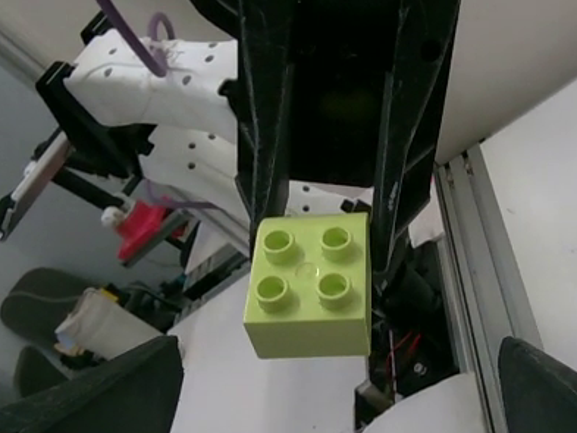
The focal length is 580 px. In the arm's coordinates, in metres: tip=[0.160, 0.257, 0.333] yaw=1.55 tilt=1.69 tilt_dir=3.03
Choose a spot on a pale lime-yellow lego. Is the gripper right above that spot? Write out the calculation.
Pale lime-yellow lego: pixel (307, 308)
Spot straight below the gripper: (338, 348)
Gap right in the picture ≈ -0.001 m
Gap up in the picture ≈ 0.006 m
Picture right, in the arm's axes = (cos(yaw), sin(yaw)) = (cos(1.55), sin(1.55)) = (0.021, 1.000)
Picture up, in the arm's axes = (-sin(yaw), cos(yaw)) = (-1.000, 0.021)
Move = gap right × picture right + gap up × picture up = -0.001 × (0.021, 1.000) + 0.006 × (-1.000, 0.021) = (-0.006, -0.001) m
Goal = tip + move = (0.160, 0.257) + (-0.006, -0.001) = (0.154, 0.256) m
Distance to move = √((-0.006)² + (-0.001)²) = 0.006 m
Lined up (within 0.02 m)? 0.006 < 0.02, so yes
